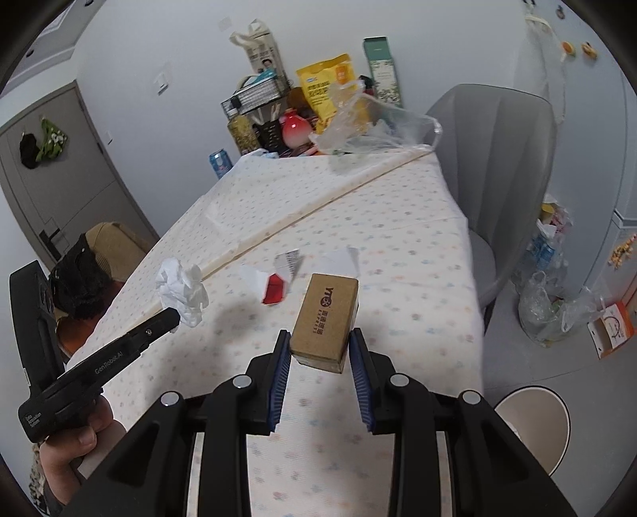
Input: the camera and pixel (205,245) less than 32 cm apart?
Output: no
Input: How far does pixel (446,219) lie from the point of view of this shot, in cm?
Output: 29.4 cm
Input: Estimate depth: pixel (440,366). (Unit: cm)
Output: 17.2 cm
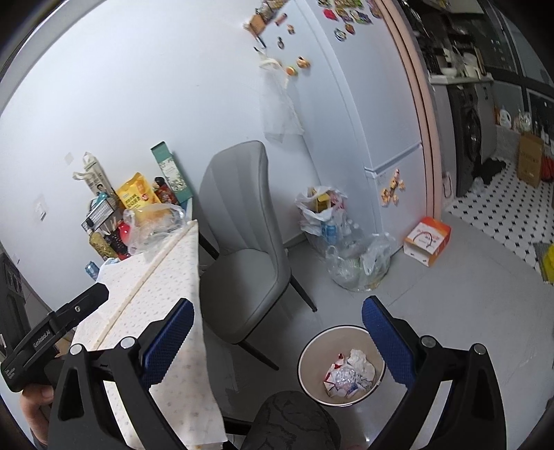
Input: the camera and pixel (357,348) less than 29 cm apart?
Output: no
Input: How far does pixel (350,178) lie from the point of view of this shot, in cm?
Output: 101.3 cm
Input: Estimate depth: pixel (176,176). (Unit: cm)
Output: 101.1 cm
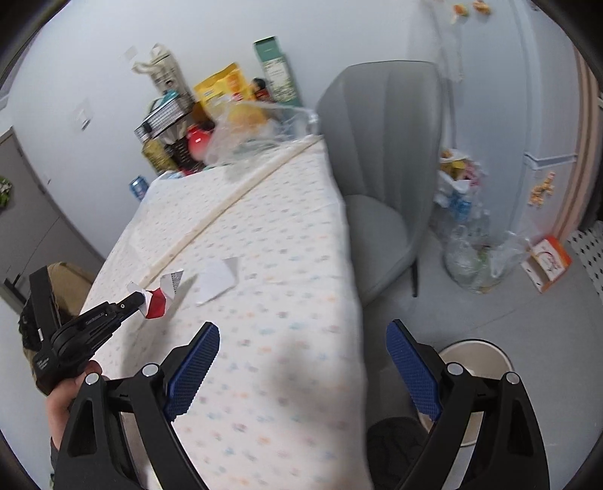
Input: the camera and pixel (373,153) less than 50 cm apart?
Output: no
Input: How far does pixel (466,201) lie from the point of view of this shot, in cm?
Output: 74.5 cm
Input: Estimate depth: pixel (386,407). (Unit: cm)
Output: 68.7 cm
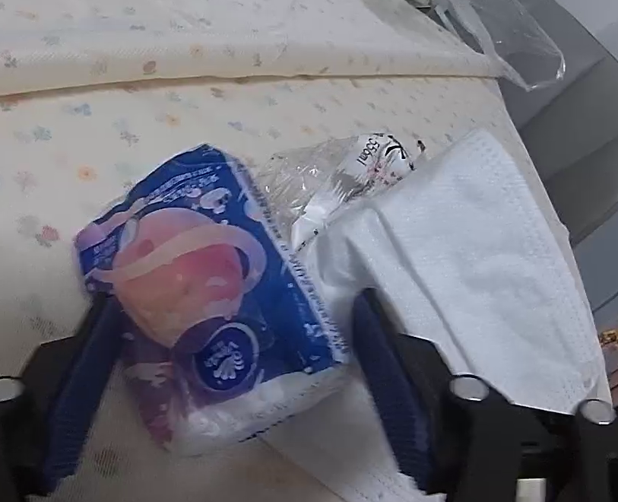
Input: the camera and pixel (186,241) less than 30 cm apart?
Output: yes
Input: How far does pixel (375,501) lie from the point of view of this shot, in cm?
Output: 14.5 cm
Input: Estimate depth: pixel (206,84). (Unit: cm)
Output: 21.7 cm
